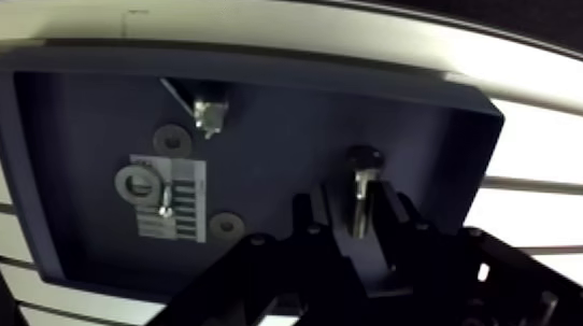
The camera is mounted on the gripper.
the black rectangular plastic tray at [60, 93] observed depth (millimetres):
161
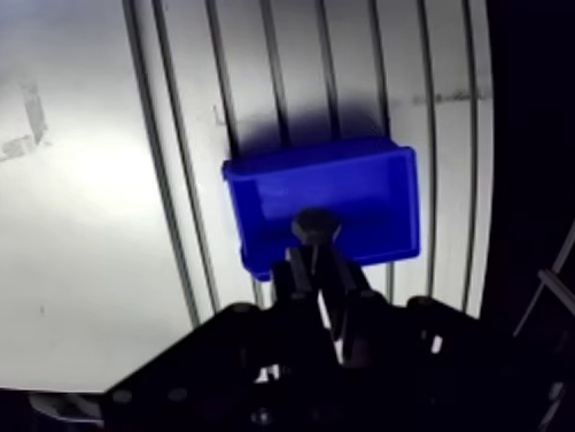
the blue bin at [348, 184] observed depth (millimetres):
443
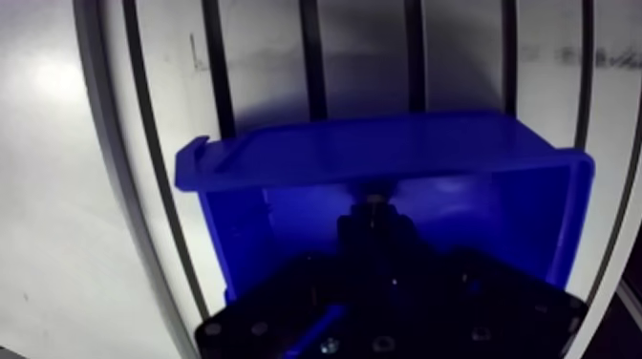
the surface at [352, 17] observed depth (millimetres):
160
